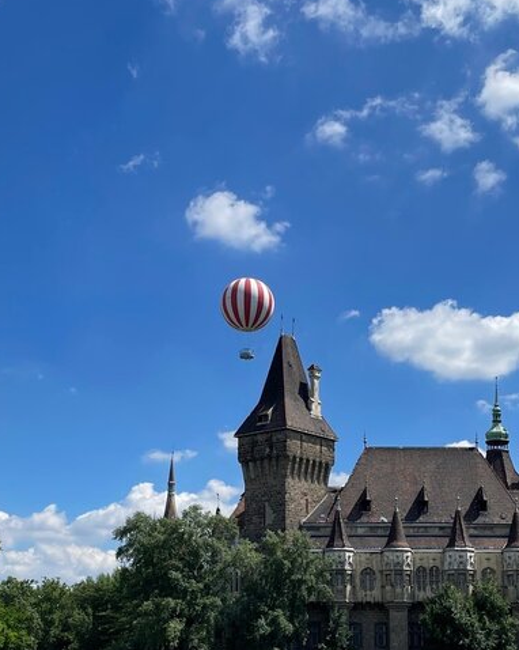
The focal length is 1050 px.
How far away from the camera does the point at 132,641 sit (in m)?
75.9

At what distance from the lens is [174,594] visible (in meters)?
76.4

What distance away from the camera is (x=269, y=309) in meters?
43.8

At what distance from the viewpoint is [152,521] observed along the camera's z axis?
257 feet

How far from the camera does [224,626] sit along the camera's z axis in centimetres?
7627
